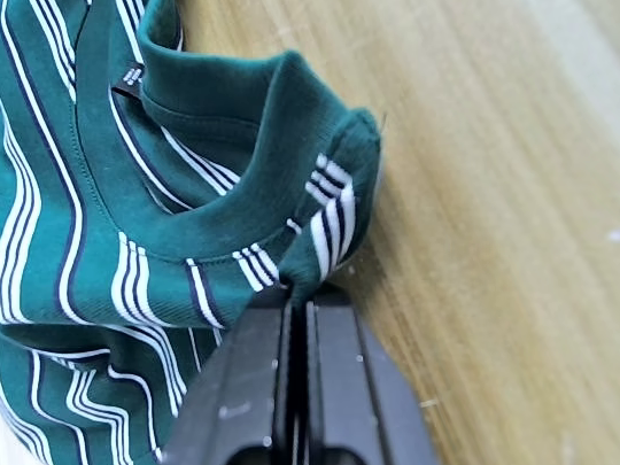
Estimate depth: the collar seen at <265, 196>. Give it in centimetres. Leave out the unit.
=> 10
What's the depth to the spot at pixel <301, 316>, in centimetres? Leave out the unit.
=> 8
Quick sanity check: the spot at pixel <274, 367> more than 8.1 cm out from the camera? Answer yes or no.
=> no
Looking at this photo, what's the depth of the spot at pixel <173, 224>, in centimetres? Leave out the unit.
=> 11
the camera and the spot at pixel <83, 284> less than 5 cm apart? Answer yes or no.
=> no
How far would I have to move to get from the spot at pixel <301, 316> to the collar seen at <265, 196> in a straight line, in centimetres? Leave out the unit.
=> 4
